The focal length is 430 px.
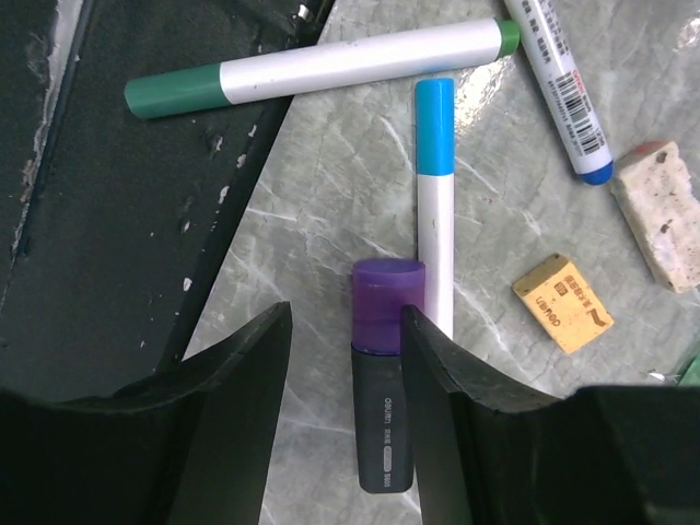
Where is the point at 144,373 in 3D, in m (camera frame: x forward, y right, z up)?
(0.176, -0.088, -0.047)

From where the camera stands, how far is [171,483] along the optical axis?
0.208 feet

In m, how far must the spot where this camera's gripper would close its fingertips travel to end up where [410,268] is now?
0.03

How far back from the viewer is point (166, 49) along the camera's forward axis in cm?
13.7

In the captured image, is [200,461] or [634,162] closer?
[200,461]

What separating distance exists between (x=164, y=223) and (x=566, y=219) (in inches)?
5.83

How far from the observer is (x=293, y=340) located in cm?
17.4

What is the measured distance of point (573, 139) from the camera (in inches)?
5.55

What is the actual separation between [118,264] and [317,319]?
78 mm

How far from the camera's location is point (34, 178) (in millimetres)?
147

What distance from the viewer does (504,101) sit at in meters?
0.15

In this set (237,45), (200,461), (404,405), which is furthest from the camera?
(404,405)

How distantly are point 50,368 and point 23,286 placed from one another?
3.6 cm

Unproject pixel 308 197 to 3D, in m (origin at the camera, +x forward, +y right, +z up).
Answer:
(0.155, -0.018, 0.023)

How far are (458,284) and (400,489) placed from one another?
0.287ft

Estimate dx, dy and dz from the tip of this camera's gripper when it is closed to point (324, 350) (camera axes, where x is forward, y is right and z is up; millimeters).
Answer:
(26, -8, -18)

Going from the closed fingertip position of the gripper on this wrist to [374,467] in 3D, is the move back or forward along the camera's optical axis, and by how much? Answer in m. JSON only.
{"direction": "forward", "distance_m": 0.022}

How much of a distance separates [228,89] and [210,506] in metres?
0.11

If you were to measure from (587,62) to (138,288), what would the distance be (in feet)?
0.59

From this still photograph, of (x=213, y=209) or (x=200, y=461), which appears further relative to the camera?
(x=213, y=209)

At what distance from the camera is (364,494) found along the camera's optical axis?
20.1cm

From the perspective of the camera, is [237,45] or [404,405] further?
[404,405]

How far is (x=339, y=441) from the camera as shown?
190 mm

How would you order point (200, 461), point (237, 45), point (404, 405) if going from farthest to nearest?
point (404, 405) → point (237, 45) → point (200, 461)

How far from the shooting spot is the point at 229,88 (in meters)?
0.13

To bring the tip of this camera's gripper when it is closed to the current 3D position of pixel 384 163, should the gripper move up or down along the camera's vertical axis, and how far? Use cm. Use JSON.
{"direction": "up", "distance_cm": 5.2}

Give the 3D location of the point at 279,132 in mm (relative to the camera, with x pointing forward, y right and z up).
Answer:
(148, -27, 44)
